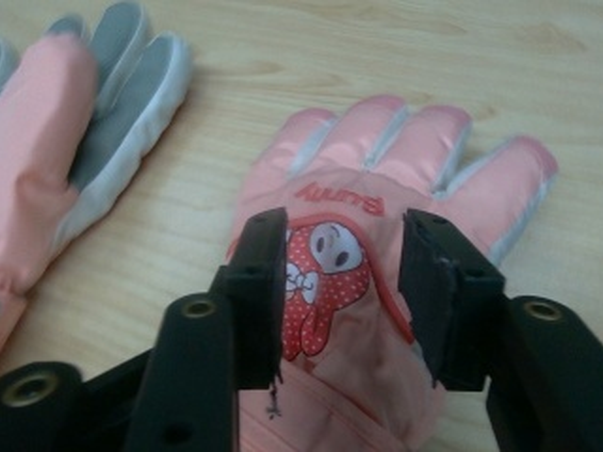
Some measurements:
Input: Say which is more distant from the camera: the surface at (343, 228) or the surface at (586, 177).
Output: surface at (586, 177)
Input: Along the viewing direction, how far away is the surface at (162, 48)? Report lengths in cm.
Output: 19.8
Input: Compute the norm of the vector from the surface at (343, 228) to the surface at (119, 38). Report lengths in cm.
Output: 15.5
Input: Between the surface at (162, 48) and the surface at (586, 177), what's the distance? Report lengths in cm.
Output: 21.4
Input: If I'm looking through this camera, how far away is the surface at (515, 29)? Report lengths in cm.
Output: 24.1
